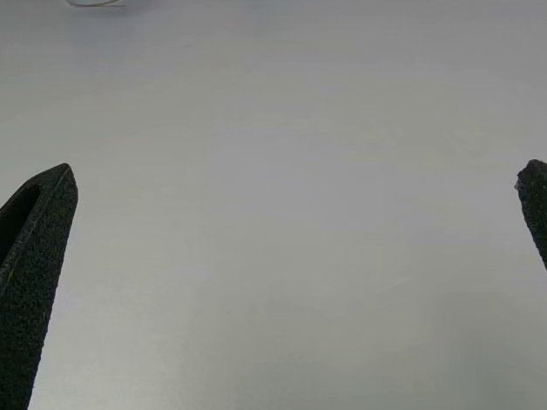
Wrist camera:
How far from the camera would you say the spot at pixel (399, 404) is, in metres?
0.218

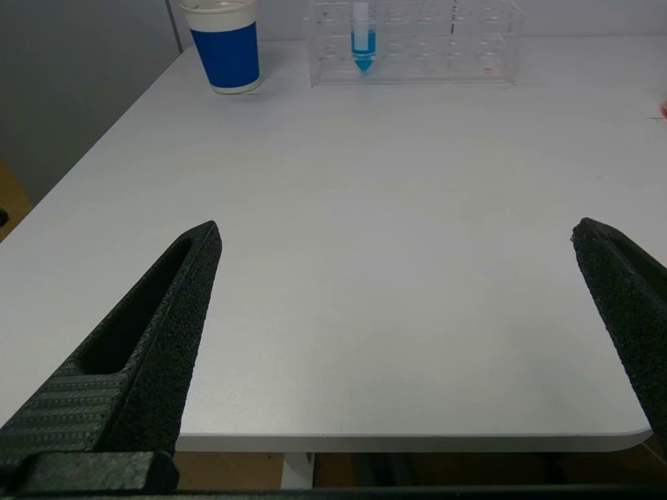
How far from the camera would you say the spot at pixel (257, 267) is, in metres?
0.301

